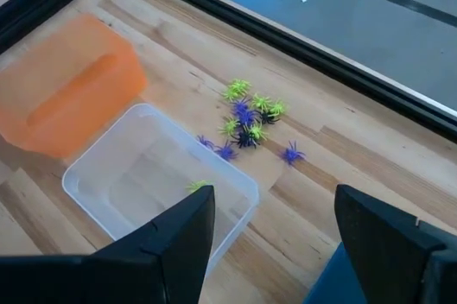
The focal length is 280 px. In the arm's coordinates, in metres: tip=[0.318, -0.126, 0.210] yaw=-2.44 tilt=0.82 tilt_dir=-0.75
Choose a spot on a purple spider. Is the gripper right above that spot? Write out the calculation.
Purple spider: pixel (292, 155)
Spot straight below the gripper: (289, 253)
Gap right in the picture ≈ 0.011 m
Gap up in the picture ≈ 0.115 m
Picture right, in the arm's axes = (cos(yaw), sin(yaw)) = (cos(-2.44), sin(-2.44)) = (-0.764, -0.645)
Picture up, in the arm's axes = (-sin(yaw), cos(yaw)) = (0.645, -0.764)
Move = gap right * picture right + gap up * picture up = 0.011 * (-0.764, -0.645) + 0.115 * (0.645, -0.764) = (0.066, -0.095) m
Target = tip + move = (0.318, -0.126) + (0.066, -0.095) = (0.384, -0.221) m
Distance to move = sqrt(0.066^2 + (-0.095)^2) = 0.116 m
Lined up (within 0.02 m)? 0.116 >= 0.02, so no
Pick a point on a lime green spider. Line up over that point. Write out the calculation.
Lime green spider: pixel (261, 102)
Spot straight below the gripper: (289, 253)
Gap right in the picture ≈ -0.027 m
Gap up in the picture ≈ 0.194 m
Picture right, in the arm's axes = (cos(yaw), sin(yaw)) = (cos(-2.44), sin(-2.44)) = (-0.764, -0.645)
Picture up, in the arm's axes = (-sin(yaw), cos(yaw)) = (0.645, -0.764)
Move = gap right * picture right + gap up * picture up = -0.027 * (-0.764, -0.645) + 0.194 * (0.645, -0.764) = (0.146, -0.131) m
Target = tip + move = (0.318, -0.126) + (0.146, -0.131) = (0.464, -0.257) m
Distance to move = sqrt(0.146^2 + (-0.131)^2) = 0.196 m
Lined up before the move (within 0.02 m)? 0.196 >= 0.02, so no
